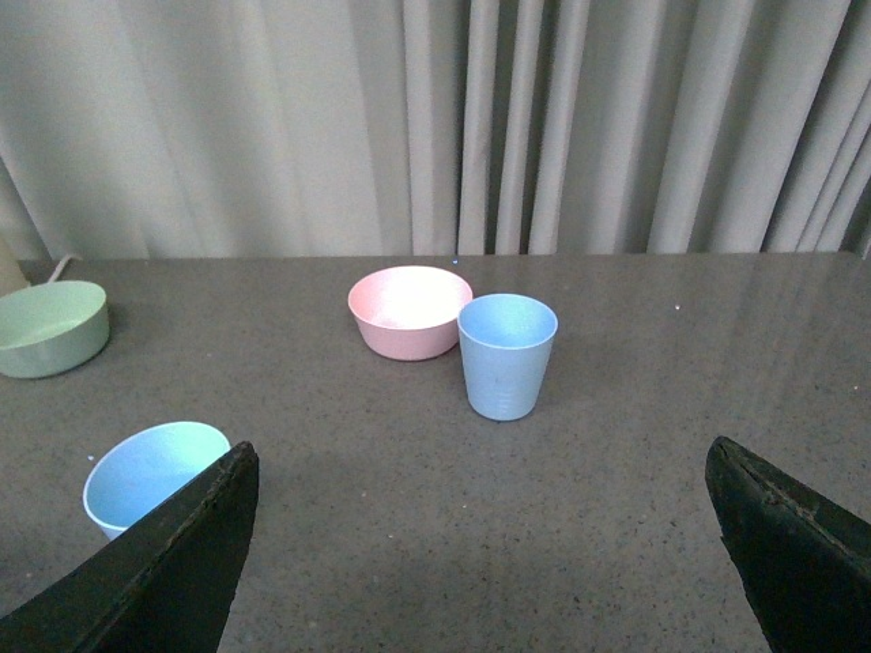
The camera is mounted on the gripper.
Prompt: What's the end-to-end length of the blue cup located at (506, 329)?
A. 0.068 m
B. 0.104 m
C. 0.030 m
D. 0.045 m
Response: B

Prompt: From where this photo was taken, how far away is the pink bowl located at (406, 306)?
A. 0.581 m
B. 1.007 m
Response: A

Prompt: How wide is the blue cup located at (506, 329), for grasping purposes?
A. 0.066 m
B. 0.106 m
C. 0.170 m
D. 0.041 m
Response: A

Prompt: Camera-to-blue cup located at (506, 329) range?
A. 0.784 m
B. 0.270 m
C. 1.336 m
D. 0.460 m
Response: D

